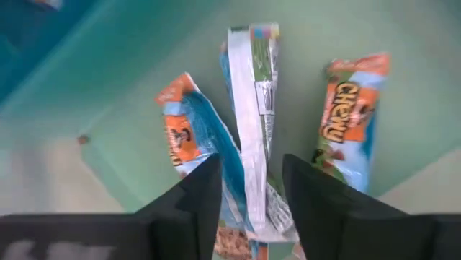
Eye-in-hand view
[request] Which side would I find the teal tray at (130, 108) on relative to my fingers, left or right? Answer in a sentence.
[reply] To reach the teal tray at (130, 108), the hand has to go left.
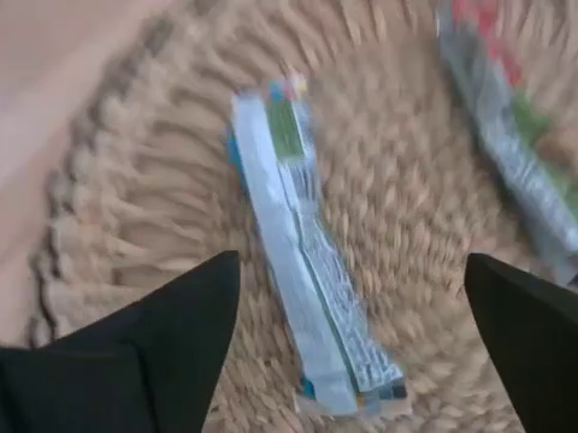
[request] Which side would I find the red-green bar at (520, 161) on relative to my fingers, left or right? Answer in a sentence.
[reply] To reach the red-green bar at (520, 161), the hand has to go right.
